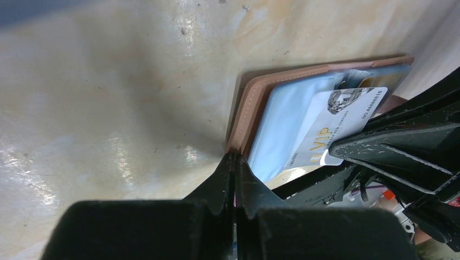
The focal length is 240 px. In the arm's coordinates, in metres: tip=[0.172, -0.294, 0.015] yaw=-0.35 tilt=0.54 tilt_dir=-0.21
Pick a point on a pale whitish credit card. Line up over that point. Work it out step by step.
Pale whitish credit card: at (352, 103)
Going straight down, the gripper lands at: (229, 154)
Error right in the picture ~ 0.085 m
Error up in the picture ~ 0.021 m
Picture right, in the arm's axes = (cos(yaw), sin(yaw)) = (cos(-0.35), sin(-0.35)) = (0.939, -0.343)
Picture up, in the arm's axes = (-sin(yaw), cos(yaw)) = (0.343, 0.939)
Move = error right * picture right + error up * picture up = 0.085 * (0.939, -0.343) + 0.021 * (0.343, 0.939) = (0.087, -0.009) m
Goal = tip + move = (0.172, -0.294) + (0.087, -0.009) = (0.259, -0.303) m
Distance to move = sqrt(0.087**2 + (-0.009)**2) = 0.087 m
Lined up before the move (within 0.02 m)? 0.087 >= 0.02, so no
